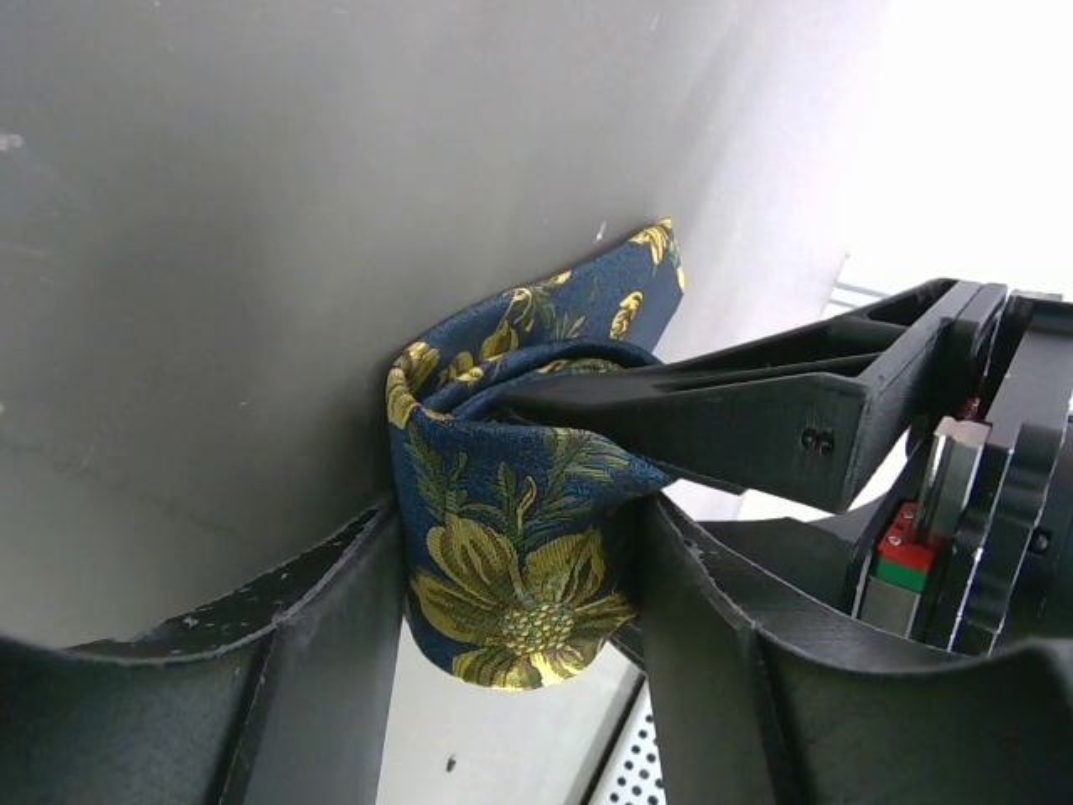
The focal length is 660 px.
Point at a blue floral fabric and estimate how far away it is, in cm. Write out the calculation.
Location: (515, 510)
Edges: (391, 442), (635, 457)
Span in pixels = √((635 - 391)² + (457 - 442)²) = 244 px
Physical span ≈ 4.7 cm
Depth = focal length · physical span / span in pixels = 660 · 4.7 / 244 = 12.7 cm
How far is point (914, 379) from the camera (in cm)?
12.5
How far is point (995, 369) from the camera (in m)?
0.148
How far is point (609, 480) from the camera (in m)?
0.123
